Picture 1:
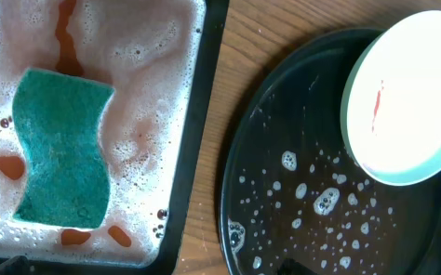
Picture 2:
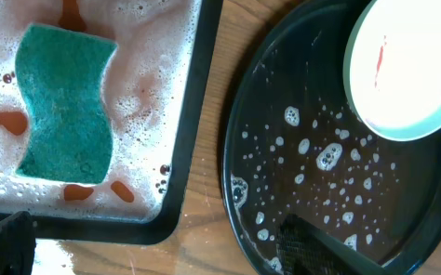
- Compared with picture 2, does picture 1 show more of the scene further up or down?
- Up.
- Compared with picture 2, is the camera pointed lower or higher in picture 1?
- Higher.
